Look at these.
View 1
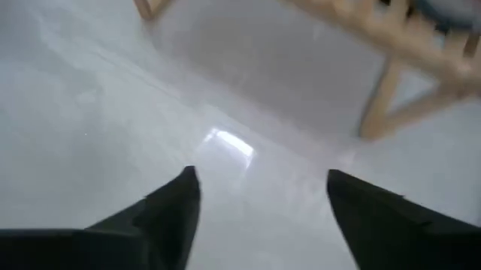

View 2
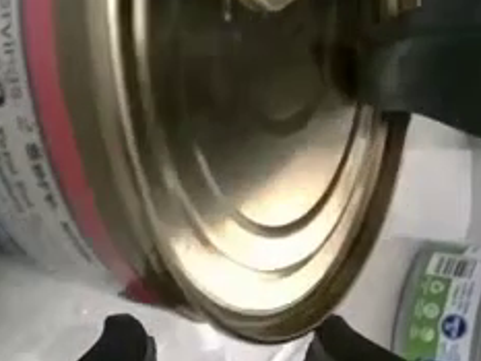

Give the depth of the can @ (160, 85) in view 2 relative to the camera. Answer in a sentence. Along the camera's viewing axis, the can @ (160, 85) in view 2 is 3.0 inches out.
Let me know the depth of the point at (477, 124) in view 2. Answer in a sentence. The point at (477, 124) in view 2 sits 5.0 inches from the camera.
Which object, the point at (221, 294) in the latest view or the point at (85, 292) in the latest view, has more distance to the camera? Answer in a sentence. Given the point at (221, 294) in the latest view and the point at (85, 292) in the latest view, the farther one from the lens is the point at (85, 292) in the latest view.
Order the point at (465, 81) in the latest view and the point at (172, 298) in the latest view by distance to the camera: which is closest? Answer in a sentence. Of the two, the point at (465, 81) in the latest view and the point at (172, 298) in the latest view, the one nearest the camera is the point at (172, 298) in the latest view.
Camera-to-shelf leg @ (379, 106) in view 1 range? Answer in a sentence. From the lens, the shelf leg @ (379, 106) in view 1 is about 14.8 inches away.
